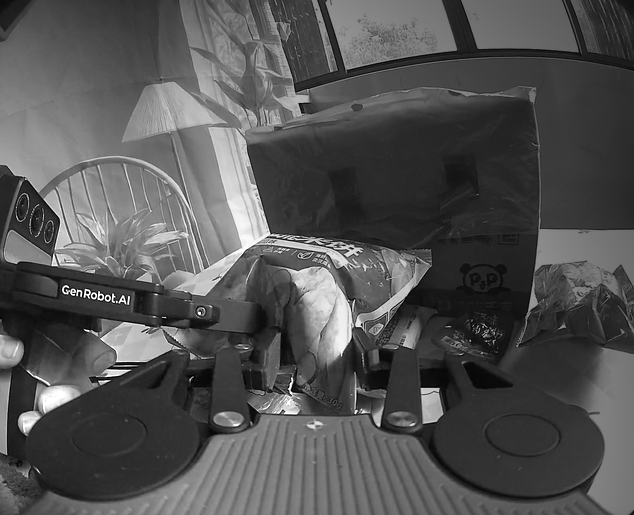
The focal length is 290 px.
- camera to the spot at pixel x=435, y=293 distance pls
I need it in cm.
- Looks like 28.3 cm.
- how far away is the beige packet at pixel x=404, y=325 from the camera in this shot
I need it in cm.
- Somewhere near 25.6 cm.
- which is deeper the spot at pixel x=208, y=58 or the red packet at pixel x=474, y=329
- The spot at pixel x=208, y=58 is farther.
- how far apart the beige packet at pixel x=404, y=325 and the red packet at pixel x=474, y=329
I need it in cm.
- Looks like 6.9 cm.
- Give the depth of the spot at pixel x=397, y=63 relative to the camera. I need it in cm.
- The spot at pixel x=397, y=63 sits about 128.0 cm away.
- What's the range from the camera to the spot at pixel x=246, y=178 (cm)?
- Its depth is about 73.3 cm.
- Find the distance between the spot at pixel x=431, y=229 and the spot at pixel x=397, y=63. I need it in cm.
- I get 149.4 cm.
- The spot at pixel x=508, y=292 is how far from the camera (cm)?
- I'd estimate 24.1 cm.
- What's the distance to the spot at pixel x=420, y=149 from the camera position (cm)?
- Its depth is about 22.4 cm.
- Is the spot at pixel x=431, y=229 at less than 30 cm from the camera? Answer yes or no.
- Yes
